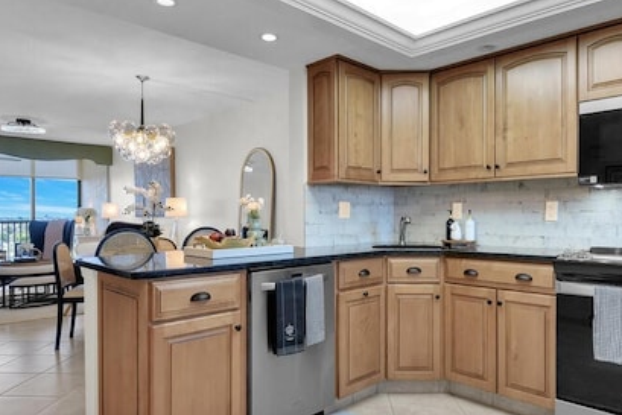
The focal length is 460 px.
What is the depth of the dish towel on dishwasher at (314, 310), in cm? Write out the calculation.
Opposite edges: (314, 274), (314, 345)
True span ~ 38.5 cm
Apparent span = 345 - 274 = 71 px
Depth = focal length * true span / apparent span = 460 * 38.5 / 71 = 249.4 cm
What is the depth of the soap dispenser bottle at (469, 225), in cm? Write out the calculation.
Opposite edges: (470, 209), (470, 241)
True span ~ 23.0 cm
Apparent span = 241 - 209 = 32 px
Depth = focal length * true span / apparent span = 460 * 23.0 / 32 = 330.6 cm
